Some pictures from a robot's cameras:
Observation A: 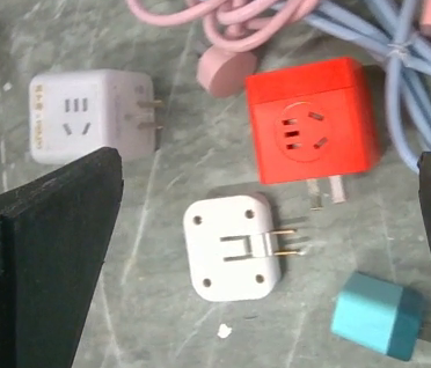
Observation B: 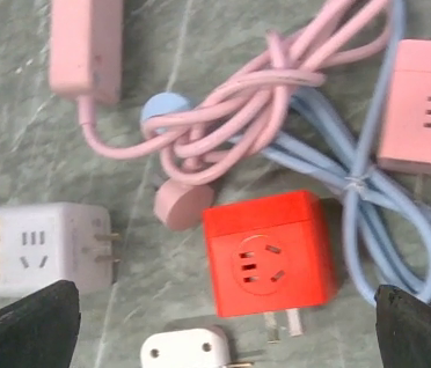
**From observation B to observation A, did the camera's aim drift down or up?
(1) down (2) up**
1

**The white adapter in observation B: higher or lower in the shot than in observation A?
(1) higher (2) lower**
2

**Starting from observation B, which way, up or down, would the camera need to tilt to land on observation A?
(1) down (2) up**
1

